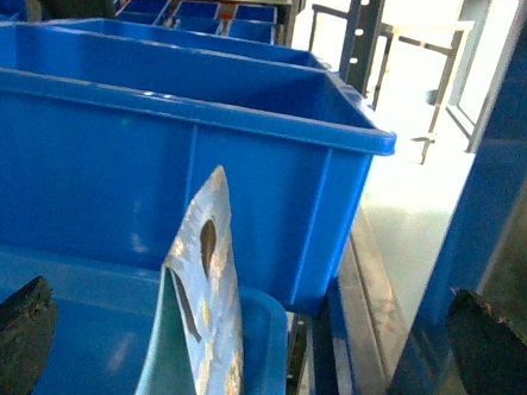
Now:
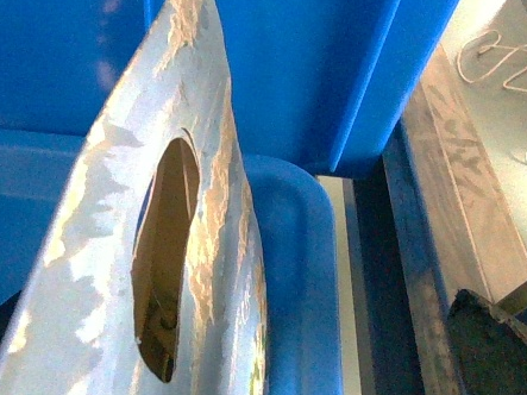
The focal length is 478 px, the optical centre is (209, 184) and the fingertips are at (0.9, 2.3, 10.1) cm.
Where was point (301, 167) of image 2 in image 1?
[271, 295]
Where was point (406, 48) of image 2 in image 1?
[327, 233]
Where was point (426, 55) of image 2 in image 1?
[341, 236]
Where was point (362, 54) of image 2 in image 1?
[302, 232]
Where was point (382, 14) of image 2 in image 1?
[311, 209]
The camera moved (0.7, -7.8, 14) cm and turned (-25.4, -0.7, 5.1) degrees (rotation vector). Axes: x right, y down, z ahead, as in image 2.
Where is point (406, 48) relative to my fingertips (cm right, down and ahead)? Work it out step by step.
Same point in image 1: (327, 233)
Lens distortion: small
Corrected for the turn = (327, 233) rotated by (25.4, 0.7, -5.1) degrees = (335, 2)
Disparity in x = 335 − 406 = -71 px
Pixels from centre = 335 − 209 = 126 px
Depth = (focal length × move right − pixels from centre × move ahead) / disparity = (478 × 0.7 − 126 × 14) / (-71) = (334.6 − 1764) / (-71) = -1429.4 / (-71) = 20.1 cm
Right of the camera = (x − centre x) × depth / focal length = (406 − 209) × 20.1 / 478 = 8.3 cm
Down from the camera = (y − centre y) × depth / focal length = (48 − 184) × 20.1 / 478 = -5.7 cm
From the fingertips = (right, down, depth) − fingertips = (8.3, -5.7, 20.1) − (0.9, 2.3, 10.1) = (7.4, -8.0, 10.0) cm
If I closed now, would that point be between the fingertips? no
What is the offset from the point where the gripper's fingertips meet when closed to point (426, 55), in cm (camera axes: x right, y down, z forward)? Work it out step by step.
Same point in image 1: (341, 236)
Lens distortion: small
Corrected for the turn = (341, 236) rotated by (25.4, 0.7, -5.1) degrees = (350, 4)
Disparity in x = 350 − 426 = -76 px
Pixels from centre = 350 − 209 = 141 px
Depth = (focal length × move right − pixels from centre × move ahead) / disparity = (478 × 0.7 − 141 × 14) / (-76) = (334.6 − 1974) / (-76) = -1639.4 / (-76) = 21.6 cm
Right of the camera = (x − centre x) × depth / focal length = (426 − 209) × 21.6 / 478 = 9.8 cm
Down from the camera = (y − centre y) × depth / focal length = (55 − 184) × 21.6 / 478 = -5.8 cm
From the fingertips = (right, down, depth) − fingertips = (9.8, -5.8, 21.6) − (0.9, 2.3, 10.1) = (8.9, -8.1, 11.5) cm
If I closed now, would that point be between the fingertips? no
